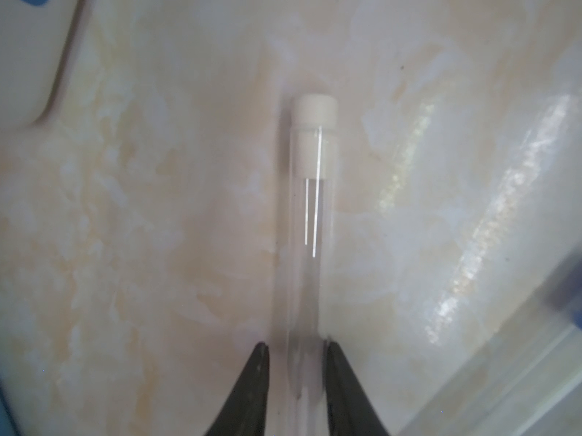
the surface at (90, 411) depth	114 millimetres
more distant of the surface at (474, 206) / the surface at (220, 386)	the surface at (220, 386)
range the surface at (90, 411) to the surface at (220, 386)	71 millimetres
the surface at (447, 19) depth (from camera)	61 millimetres
distance from camera to the surface at (494, 323)	73 millimetres
